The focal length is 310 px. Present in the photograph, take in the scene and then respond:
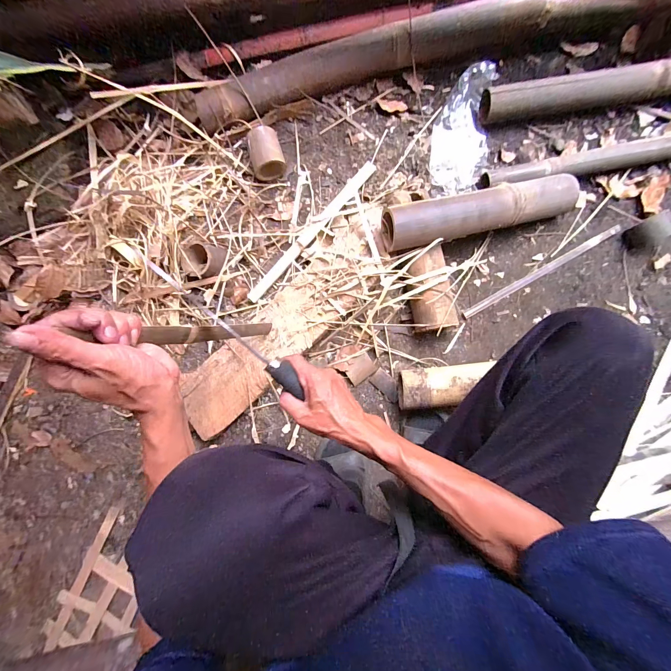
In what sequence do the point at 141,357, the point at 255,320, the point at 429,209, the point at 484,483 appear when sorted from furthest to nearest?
the point at 255,320 > the point at 429,209 > the point at 484,483 > the point at 141,357

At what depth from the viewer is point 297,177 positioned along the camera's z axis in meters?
0.704

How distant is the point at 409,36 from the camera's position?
650 mm

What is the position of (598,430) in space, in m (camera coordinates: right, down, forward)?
(0.295, 0.107, 0.353)

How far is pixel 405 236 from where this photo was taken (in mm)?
563

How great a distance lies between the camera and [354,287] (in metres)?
0.616

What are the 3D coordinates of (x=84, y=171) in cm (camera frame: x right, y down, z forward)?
(-55.5, -36.3, 69.5)

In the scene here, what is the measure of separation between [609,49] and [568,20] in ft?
0.416

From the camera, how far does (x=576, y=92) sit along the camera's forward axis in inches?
26.59

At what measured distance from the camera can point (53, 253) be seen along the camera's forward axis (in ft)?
2.214

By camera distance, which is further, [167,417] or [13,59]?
[13,59]

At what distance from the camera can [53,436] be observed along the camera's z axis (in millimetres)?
669

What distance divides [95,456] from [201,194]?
0.595 meters

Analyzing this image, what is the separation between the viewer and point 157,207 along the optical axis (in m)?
0.605

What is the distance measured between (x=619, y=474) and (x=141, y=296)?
102.1cm

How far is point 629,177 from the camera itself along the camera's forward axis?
2.248 feet

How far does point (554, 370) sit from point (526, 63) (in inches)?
30.32

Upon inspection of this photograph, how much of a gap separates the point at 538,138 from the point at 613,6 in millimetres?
256

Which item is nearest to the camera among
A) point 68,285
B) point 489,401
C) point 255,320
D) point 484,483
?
point 484,483

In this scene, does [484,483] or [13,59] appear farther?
[13,59]

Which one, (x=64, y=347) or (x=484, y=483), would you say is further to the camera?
(x=484, y=483)

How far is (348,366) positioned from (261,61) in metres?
0.709

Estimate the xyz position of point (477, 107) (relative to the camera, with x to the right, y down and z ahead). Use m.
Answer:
(0.310, -0.498, 0.688)
